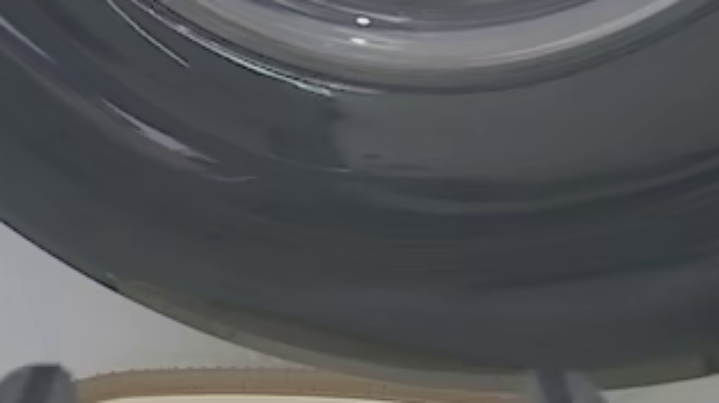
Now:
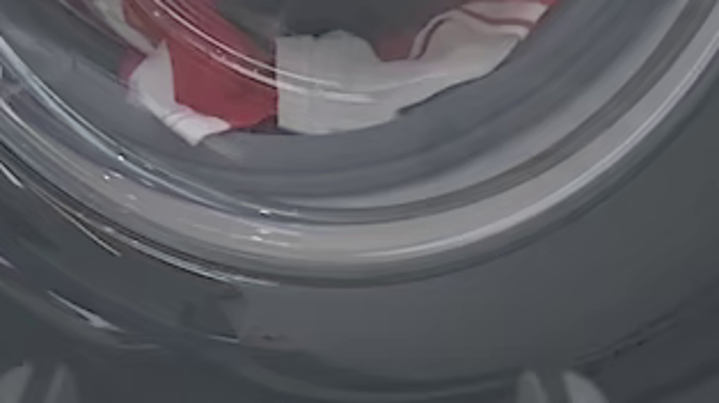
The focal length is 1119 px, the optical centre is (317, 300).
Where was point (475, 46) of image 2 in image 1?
out of view
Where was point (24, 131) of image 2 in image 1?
out of view
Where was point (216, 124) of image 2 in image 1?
out of view
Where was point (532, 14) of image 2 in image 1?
out of view
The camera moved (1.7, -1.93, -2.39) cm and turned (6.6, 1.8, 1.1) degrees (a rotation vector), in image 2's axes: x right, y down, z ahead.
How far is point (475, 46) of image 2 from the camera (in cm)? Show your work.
In image 1: out of view, so can't triangulate
Depth ≈ 43.8 cm
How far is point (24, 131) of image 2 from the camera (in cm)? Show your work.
In image 1: out of view, so can't triangulate
Depth ≈ 40.1 cm
